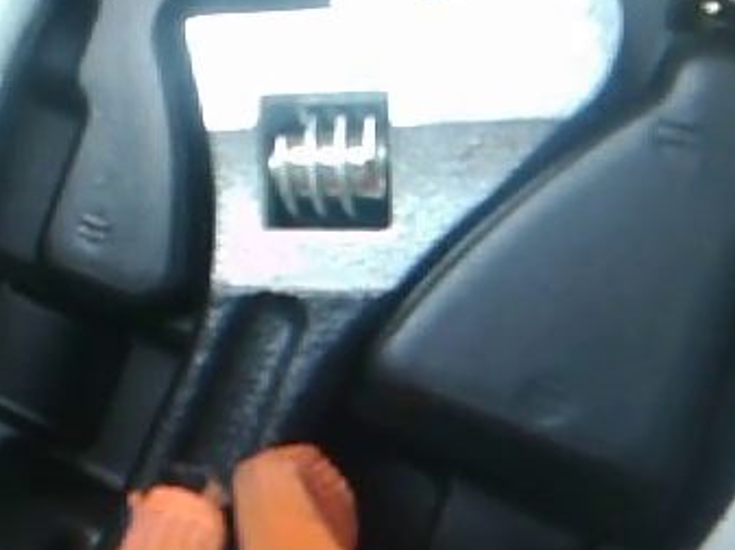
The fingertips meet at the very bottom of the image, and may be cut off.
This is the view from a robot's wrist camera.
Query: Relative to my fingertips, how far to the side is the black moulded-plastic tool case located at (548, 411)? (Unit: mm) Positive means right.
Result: 34
